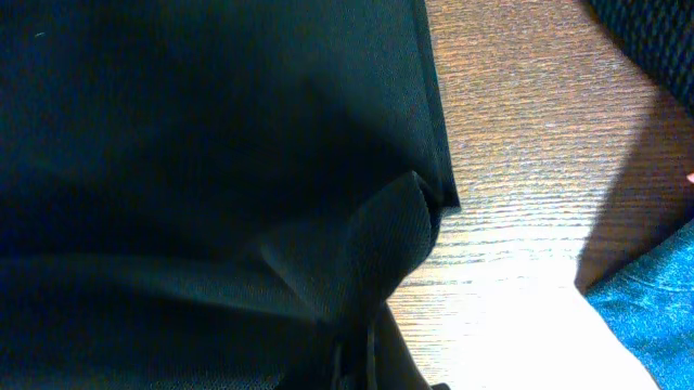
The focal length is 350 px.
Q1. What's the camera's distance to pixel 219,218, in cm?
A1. 16.3 cm

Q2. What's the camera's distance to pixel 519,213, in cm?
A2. 15.4 cm

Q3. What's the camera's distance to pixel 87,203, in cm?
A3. 17.0 cm

